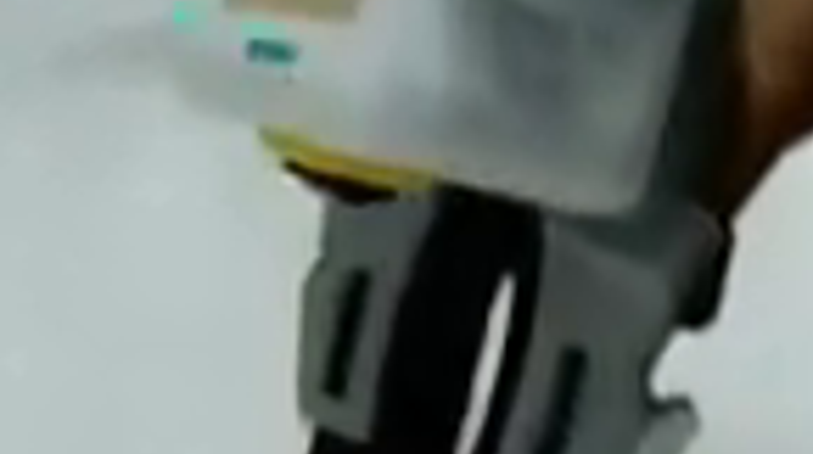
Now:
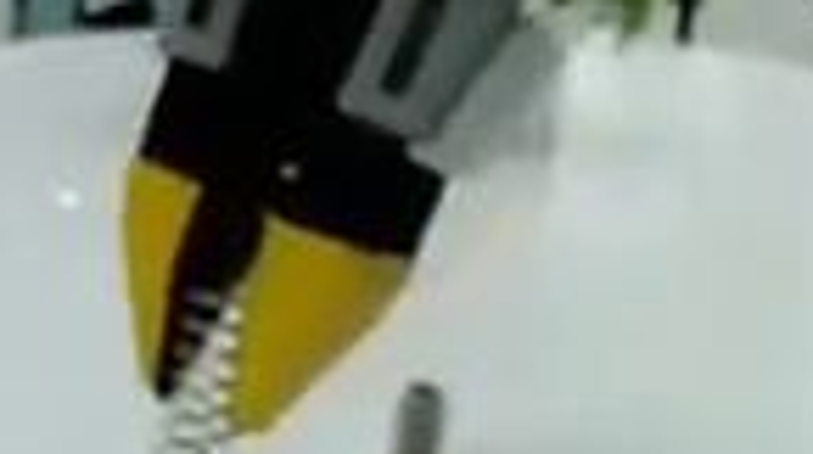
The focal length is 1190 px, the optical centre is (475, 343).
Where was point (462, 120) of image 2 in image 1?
moved
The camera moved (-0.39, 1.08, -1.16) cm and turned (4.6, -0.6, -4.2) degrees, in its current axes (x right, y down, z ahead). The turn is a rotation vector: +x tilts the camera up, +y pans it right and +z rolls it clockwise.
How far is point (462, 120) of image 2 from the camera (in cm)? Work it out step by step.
Same point in image 1: it moved, so can't triangulate
Depth by eye ≈ 21.0 cm
